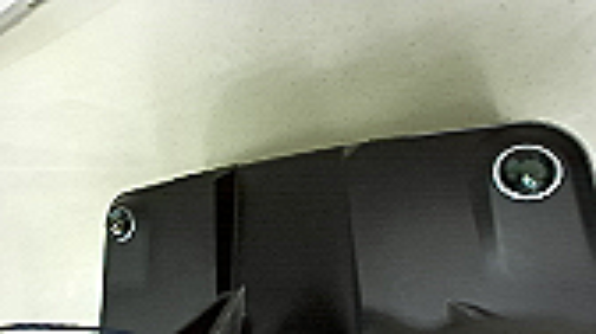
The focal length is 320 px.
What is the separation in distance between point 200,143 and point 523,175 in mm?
684

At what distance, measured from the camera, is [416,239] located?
13.62 inches

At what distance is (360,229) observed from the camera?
0.367 metres

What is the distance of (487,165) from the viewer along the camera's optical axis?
0.327 meters

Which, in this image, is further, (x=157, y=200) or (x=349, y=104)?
(x=349, y=104)

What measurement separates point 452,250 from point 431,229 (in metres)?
0.029

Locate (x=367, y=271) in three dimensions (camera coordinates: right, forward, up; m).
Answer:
(0.077, 0.357, -0.116)

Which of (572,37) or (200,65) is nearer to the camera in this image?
(572,37)

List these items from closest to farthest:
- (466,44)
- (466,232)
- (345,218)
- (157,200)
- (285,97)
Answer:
(466,232) → (345,218) → (157,200) → (466,44) → (285,97)

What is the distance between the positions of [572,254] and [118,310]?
585 millimetres

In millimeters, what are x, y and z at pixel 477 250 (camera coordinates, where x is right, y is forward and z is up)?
(182, 325, -84)

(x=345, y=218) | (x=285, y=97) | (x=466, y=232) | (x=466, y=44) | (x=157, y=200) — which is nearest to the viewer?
(x=466, y=232)

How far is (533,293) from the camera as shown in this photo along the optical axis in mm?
305

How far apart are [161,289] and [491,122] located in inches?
24.05

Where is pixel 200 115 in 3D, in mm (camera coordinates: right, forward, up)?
(-245, 814, 132)

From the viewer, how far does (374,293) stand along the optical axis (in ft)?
1.151

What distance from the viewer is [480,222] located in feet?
1.070

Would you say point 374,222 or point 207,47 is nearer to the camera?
point 374,222

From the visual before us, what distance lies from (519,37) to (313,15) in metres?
0.399

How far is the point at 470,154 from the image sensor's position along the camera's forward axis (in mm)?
335

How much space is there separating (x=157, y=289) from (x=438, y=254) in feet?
1.271

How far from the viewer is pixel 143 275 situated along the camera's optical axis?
0.487m

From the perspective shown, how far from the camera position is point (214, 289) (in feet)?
1.419
